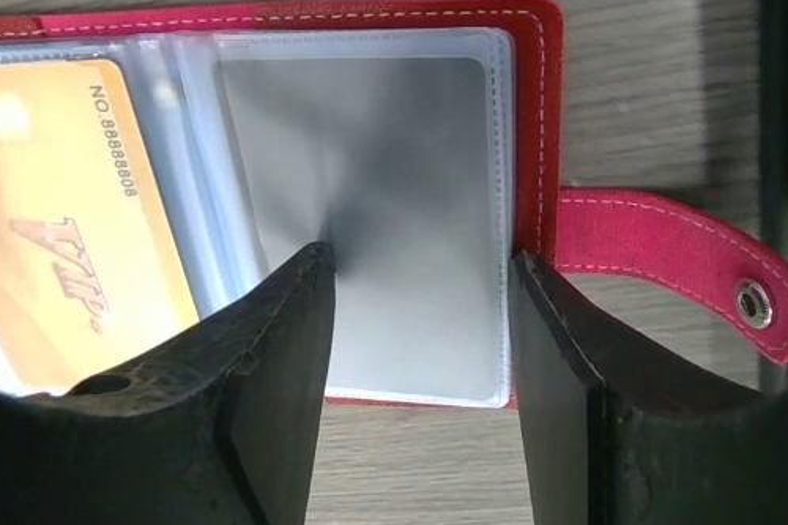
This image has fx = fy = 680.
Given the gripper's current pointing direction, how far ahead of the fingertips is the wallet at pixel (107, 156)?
0.014 metres

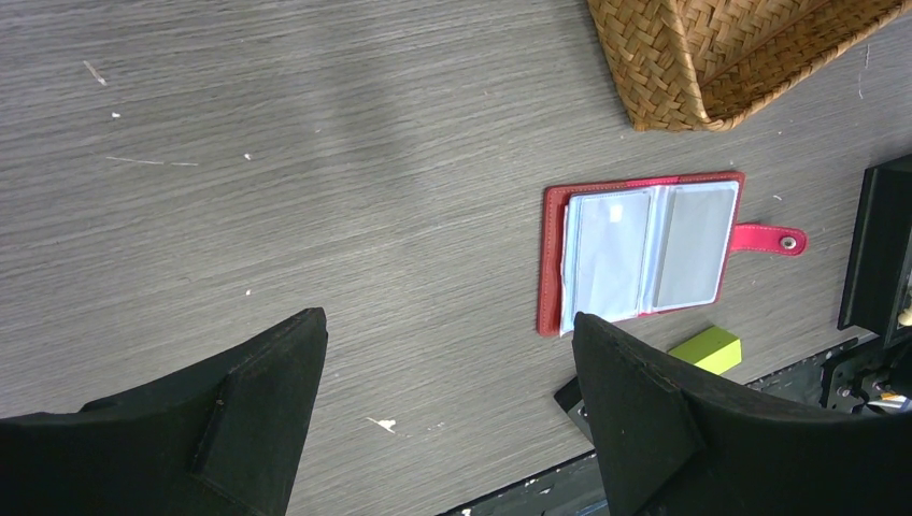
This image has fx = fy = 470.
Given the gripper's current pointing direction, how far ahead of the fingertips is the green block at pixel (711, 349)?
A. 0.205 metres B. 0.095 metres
B

